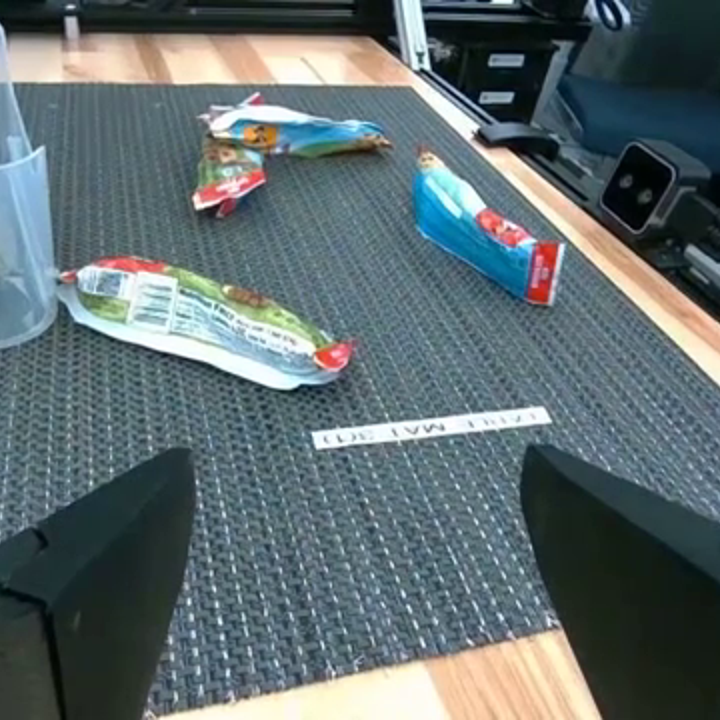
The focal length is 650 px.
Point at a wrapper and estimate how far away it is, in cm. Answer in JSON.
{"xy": [151, 303], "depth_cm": 28.0}
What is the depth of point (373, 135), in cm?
44.9
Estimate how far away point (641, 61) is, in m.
1.810
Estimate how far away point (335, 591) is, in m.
0.208
